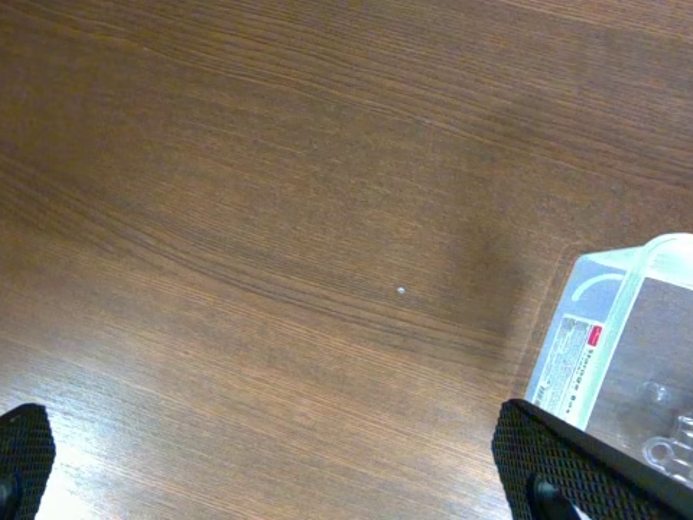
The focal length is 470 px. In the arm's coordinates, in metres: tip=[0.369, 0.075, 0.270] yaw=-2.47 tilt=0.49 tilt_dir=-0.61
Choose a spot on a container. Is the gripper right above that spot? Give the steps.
Container: pixel (633, 377)
Where the gripper would land: (328, 308)
Gap right in the image ≈ 0.224 m
Gap up in the image ≈ -0.045 m
Image right, in the arm's axes = (cos(yaw), sin(yaw)) = (cos(-2.47), sin(-2.47)) = (-0.783, -0.622)
Image up, in the arm's axes = (-sin(yaw), cos(yaw)) = (0.622, -0.783)
Move = gap right · image right + gap up · image up = 0.224 · (-0.783, -0.622) + (-0.045) · (0.622, -0.783) = (-0.203, -0.104) m
Target = tip + move = (0.369, 0.075) + (-0.203, -0.104) = (0.166, -0.029) m
Length of the move = √((-0.203)² + (-0.104)²) = 0.228 m
Lined up (within 0.02 m)? 0.228 ≥ 0.02, so no
